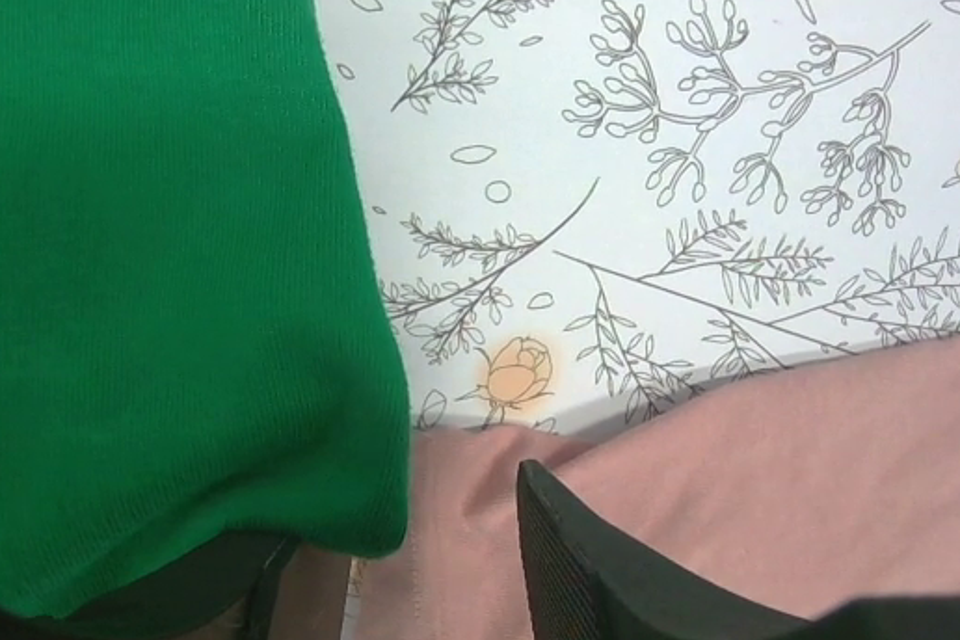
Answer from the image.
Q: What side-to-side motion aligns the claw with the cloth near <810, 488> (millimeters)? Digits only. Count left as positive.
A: -110
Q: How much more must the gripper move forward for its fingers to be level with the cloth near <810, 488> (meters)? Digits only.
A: 0.031
